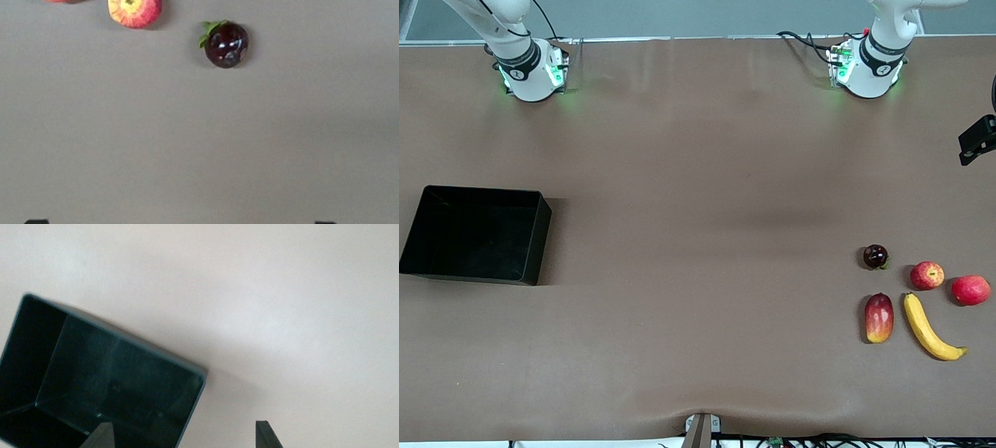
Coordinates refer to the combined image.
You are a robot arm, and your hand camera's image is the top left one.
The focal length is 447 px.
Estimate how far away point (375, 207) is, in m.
0.65
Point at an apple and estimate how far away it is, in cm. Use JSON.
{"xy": [133, 0], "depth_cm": 55.9}
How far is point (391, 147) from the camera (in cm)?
63.5
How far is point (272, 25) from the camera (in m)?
0.62
